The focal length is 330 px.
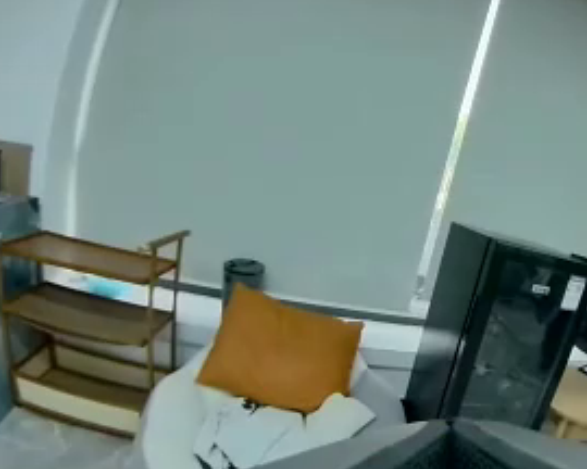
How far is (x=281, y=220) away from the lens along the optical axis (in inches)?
59.07

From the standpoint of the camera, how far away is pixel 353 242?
1488 mm

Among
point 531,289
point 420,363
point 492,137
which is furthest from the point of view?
point 492,137

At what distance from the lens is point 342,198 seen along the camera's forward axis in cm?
145.6

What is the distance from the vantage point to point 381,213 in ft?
4.759

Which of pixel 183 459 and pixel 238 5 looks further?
pixel 238 5

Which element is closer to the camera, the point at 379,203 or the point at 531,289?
the point at 531,289

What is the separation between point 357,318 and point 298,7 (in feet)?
4.669

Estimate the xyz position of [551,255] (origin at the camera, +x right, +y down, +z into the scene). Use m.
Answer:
(0.640, 0.046, 0.654)

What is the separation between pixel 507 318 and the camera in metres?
0.707

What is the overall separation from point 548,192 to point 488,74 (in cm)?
69.7

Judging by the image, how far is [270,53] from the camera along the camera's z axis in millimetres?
1372

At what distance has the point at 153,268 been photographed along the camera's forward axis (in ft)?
3.639

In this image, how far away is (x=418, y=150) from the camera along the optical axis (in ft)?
4.530

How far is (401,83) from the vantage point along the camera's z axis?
4.380 feet

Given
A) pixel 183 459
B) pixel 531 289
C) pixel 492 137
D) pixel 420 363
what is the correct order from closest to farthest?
pixel 531 289
pixel 183 459
pixel 420 363
pixel 492 137

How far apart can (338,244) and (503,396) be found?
94.8 centimetres

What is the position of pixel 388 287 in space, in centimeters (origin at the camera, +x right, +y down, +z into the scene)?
(43.6, 25.5, 151.7)

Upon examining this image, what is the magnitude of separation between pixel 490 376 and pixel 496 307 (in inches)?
8.75

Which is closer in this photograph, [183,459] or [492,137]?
[183,459]

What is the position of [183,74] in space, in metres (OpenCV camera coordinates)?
(-0.496, -0.660, 1.428)

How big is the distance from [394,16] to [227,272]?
4.228ft

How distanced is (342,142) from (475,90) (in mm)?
666
